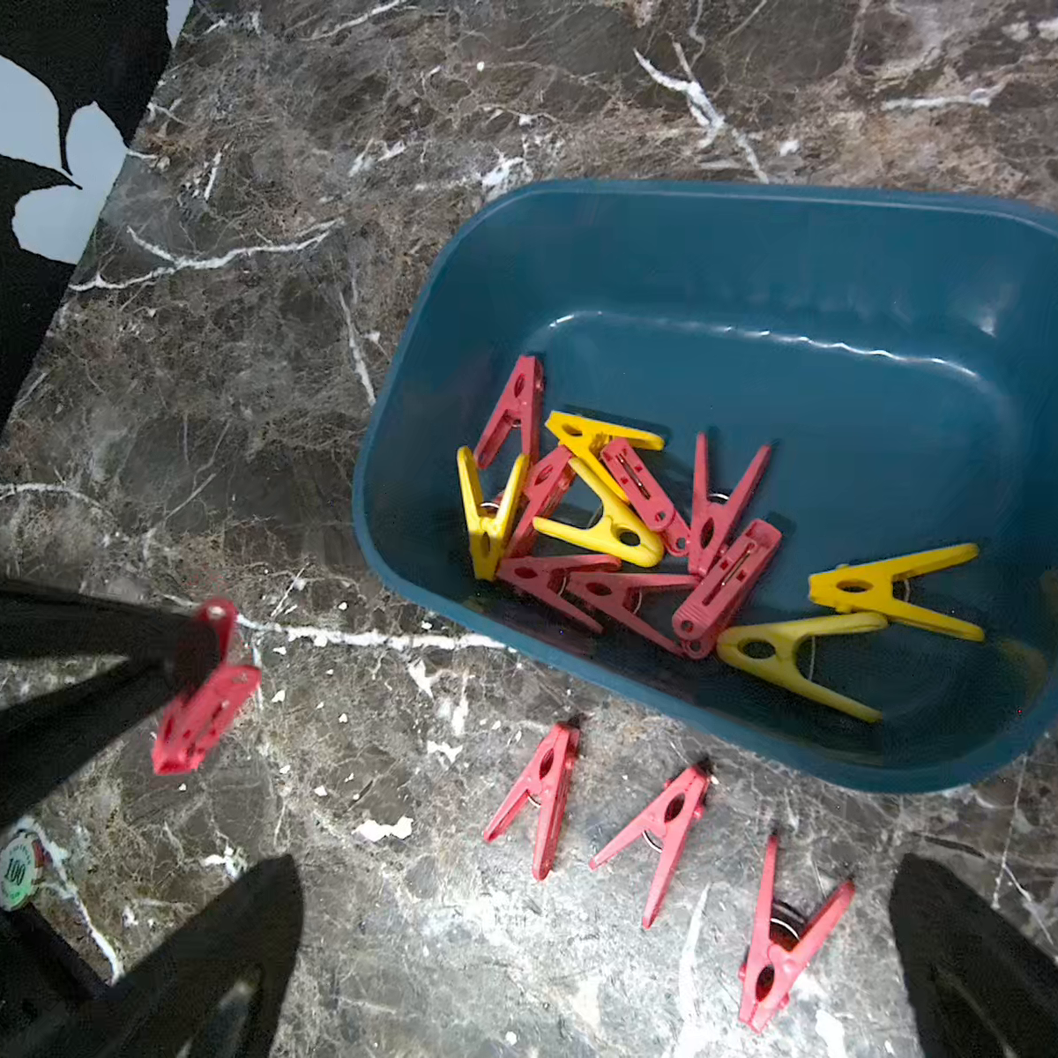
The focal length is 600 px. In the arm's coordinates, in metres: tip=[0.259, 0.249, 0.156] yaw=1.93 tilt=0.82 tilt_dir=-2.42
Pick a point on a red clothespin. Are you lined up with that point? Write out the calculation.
Red clothespin: pixel (667, 817)
Spot straight below the gripper: (732, 799)
Offset right in the picture ≈ -0.023 m
Offset up in the picture ≈ -0.006 m
Picture right, in the arm's axes = (cos(yaw), sin(yaw)) = (cos(1.93), sin(1.93)) = (-0.352, 0.936)
Picture up, in the arm's axes = (-sin(yaw), cos(yaw)) = (-0.936, -0.352)
Move = offset right × picture right + offset up × picture up = -0.023 × (-0.352, 0.936) + (-0.006) × (-0.936, -0.352) = (0.014, -0.019) m
Target = tip + move = (0.259, 0.249) + (0.014, -0.019) = (0.273, 0.230) m
Length of the move = √(0.014² + (-0.019)²) = 0.024 m
Lined up (within 0.02 m)? 0.024 ≥ 0.02, so no
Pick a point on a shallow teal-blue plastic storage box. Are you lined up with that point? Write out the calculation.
Shallow teal-blue plastic storage box: pixel (920, 339)
Spot straight below the gripper: (732, 799)
Offset right in the picture ≈ 0.083 m
Offset up in the picture ≈ 0.158 m
Picture right, in the arm's axes = (cos(yaw), sin(yaw)) = (cos(1.93), sin(1.93)) = (-0.352, 0.936)
Picture up, in the arm's axes = (-sin(yaw), cos(yaw)) = (-0.936, -0.352)
Move = offset right × picture right + offset up × picture up = 0.083 × (-0.352, 0.936) + 0.158 × (-0.936, -0.352) = (-0.177, 0.022) m
Target = tip + move = (0.259, 0.249) + (-0.177, 0.022) = (0.082, 0.271) m
Length of the move = √((-0.177)² + 0.022²) = 0.178 m
Lined up (within 0.02 m)? 0.178 ≥ 0.02, so no
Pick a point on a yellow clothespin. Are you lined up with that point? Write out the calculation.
Yellow clothespin: pixel (779, 637)
Spot straight below the gripper: (732, 799)
Offset right in the picture ≈ 0.022 m
Offset up in the picture ≈ 0.054 m
Picture right, in the arm's axes = (cos(yaw), sin(yaw)) = (cos(1.93), sin(1.93)) = (-0.352, 0.936)
Picture up, in the arm's axes = (-sin(yaw), cos(yaw)) = (-0.936, -0.352)
Move = offset right × picture right + offset up × picture up = 0.022 × (-0.352, 0.936) + 0.054 × (-0.936, -0.352) = (-0.058, 0.002) m
Target = tip + move = (0.259, 0.249) + (-0.058, 0.002) = (0.201, 0.251) m
Length of the move = √((-0.058)² + 0.002²) = 0.058 m
Lined up (within 0.02 m)? 0.058 ≥ 0.02, so no
